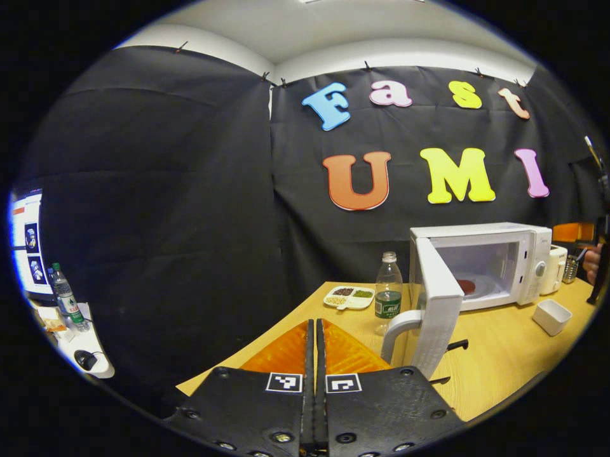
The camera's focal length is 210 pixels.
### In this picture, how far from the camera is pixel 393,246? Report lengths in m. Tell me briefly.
Close to 0.785 metres.

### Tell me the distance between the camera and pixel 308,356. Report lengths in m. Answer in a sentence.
It's 0.090 metres away.

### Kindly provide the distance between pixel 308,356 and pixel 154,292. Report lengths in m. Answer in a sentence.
That's roughly 0.711 metres.

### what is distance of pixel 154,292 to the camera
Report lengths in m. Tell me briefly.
Depth: 0.530 metres.

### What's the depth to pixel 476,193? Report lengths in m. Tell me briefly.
0.641 metres.

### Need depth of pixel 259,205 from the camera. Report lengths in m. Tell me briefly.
0.859 metres, roughly.

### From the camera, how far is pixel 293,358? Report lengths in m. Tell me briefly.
0.088 metres or so.

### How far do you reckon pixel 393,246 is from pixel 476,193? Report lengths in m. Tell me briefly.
Looks like 0.482 metres.

